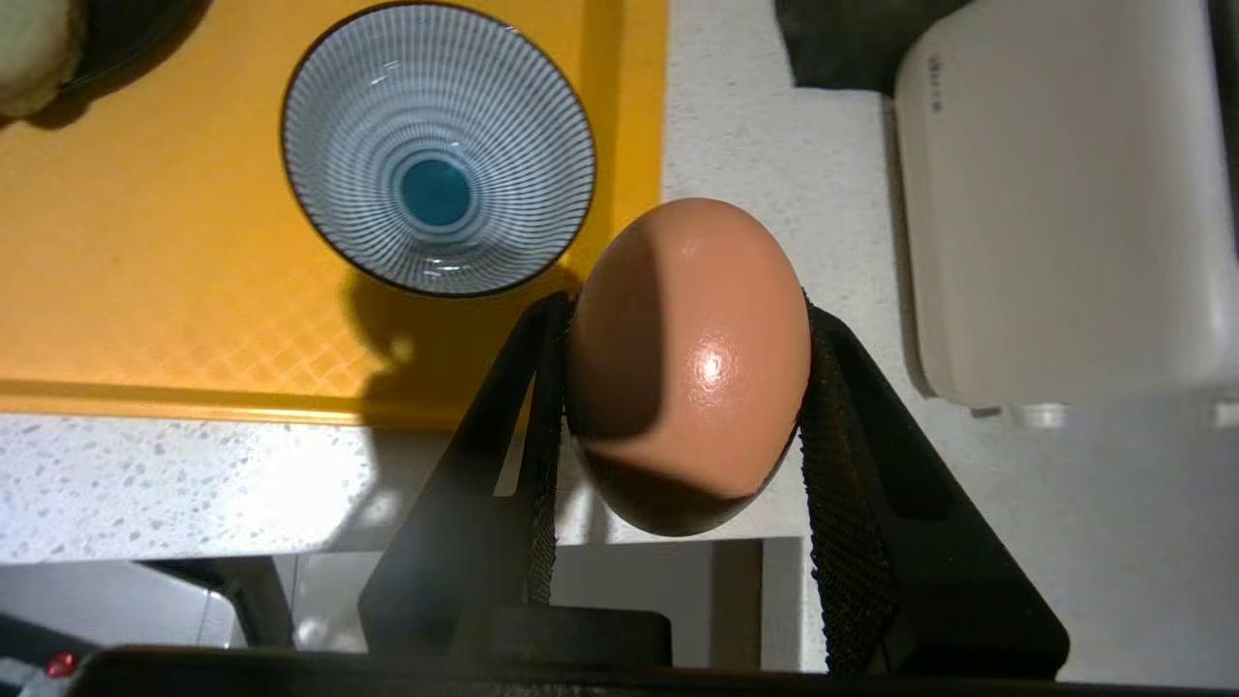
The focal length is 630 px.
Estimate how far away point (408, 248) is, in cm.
24.9
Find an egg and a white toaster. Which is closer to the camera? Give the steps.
Egg: pixel (687, 364), depth ≈ 9.9 cm
White toaster: pixel (1056, 224), depth ≈ 29.2 cm
Depths: 9.9 < 29.2
Closer to the camera: egg
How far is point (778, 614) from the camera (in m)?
0.359
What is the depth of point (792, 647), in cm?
34.5
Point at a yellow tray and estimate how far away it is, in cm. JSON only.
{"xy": [146, 319], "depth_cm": 22.9}
